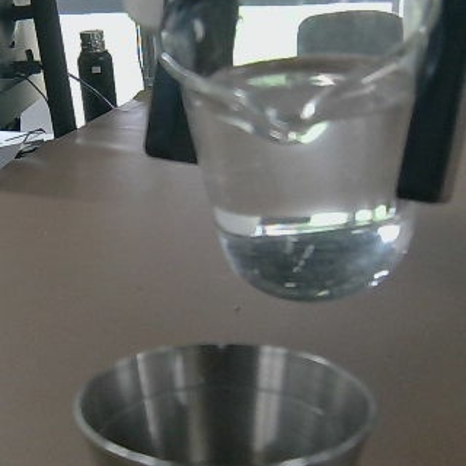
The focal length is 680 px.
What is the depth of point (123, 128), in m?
1.116
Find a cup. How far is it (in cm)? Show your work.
Position in the image: (294, 50)
Edge pixels: (186, 104), (407, 130)
Span in the image = √((407 − 186)² + (130 − 104)²) = 223 px
Real span ≈ 4.2 cm
Depth = focal length × real span / span in the image = 680 × 4.2 / 223 = 12.8 cm
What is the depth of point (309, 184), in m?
0.124
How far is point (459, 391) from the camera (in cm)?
44.2
